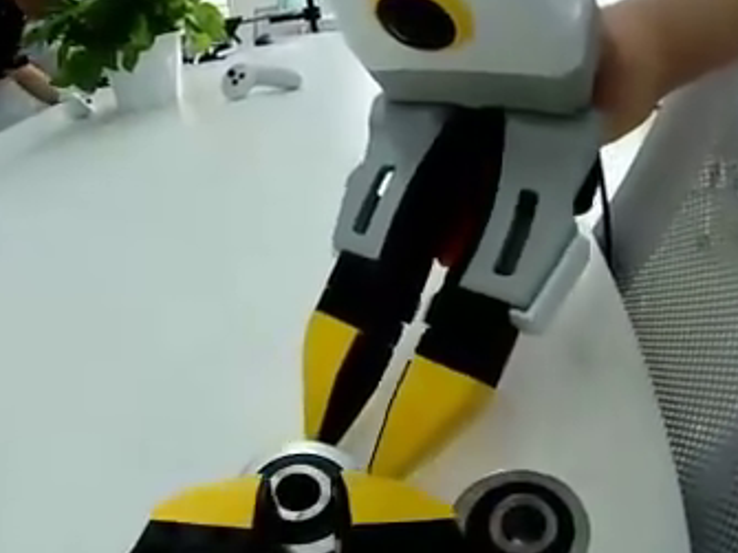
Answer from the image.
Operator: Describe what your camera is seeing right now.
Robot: A gray, black and yellow gripper held by a person's arm reaches over a white table toward a round metallic object, with another ring-shaped object beside it and a potted plant in the background.
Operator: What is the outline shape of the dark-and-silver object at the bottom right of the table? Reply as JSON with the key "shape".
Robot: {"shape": "round"}
Operator: The spot at column 512, row 525 or the spot at column 384, row 201: which one is farther away from the camera?
Robot: the spot at column 384, row 201
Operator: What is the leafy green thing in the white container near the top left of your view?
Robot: It is a potted plant.
Operator: The spot at column 452, row 408 — depth in inches?
Robot: ~5.0 inches
Operator: Is it the spot at column 300, row 501 or the spot at column 93, row 38 that's closer to the camera?
Robot: the spot at column 300, row 501
